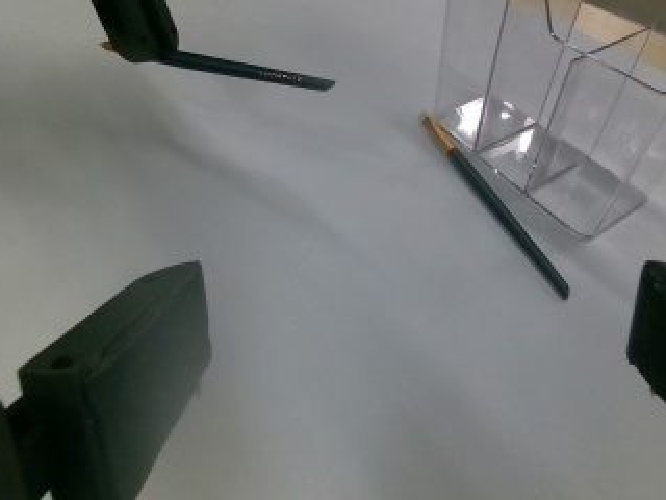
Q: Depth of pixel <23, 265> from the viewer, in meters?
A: 0.238 meters
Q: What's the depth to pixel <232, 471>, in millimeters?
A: 168 millimeters
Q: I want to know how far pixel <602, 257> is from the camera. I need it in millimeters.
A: 215 millimeters
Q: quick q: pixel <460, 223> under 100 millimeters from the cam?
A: no
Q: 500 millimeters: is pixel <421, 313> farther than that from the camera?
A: no
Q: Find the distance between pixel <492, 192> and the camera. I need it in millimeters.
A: 241 millimeters
